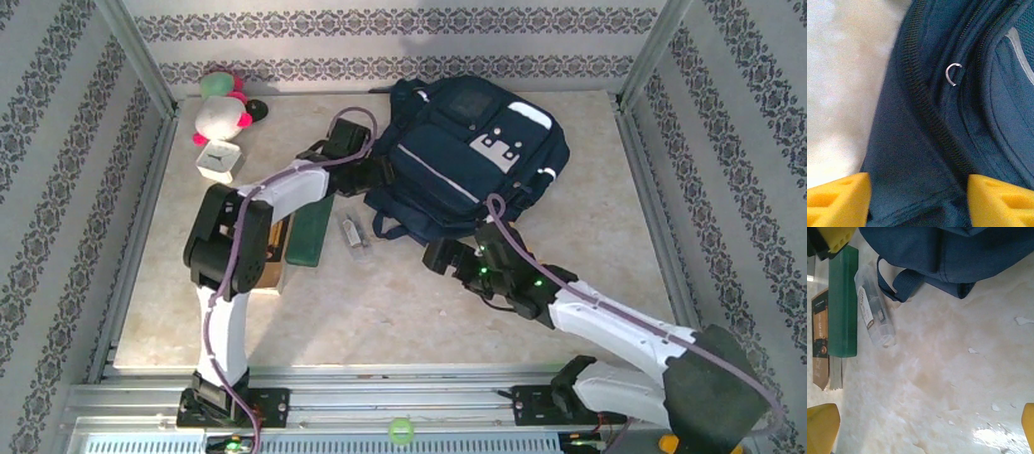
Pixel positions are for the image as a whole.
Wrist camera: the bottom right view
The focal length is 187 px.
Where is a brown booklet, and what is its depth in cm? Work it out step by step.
Position in the image: (820, 341)
Opposite edges: (819, 293), (821, 389)
Size in the image = sqrt((821 - 819)^2 + (389 - 293)^2) = 96 px
Real size ≈ 21.2 cm
Depth = focal length * real size / size in the image = 187 * 21.2 / 96 = 41.3 cm
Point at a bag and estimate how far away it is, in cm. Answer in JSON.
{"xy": [968, 251], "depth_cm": 14.0}
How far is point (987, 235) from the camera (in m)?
0.130
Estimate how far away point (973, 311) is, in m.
0.178
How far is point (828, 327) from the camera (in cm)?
36.1
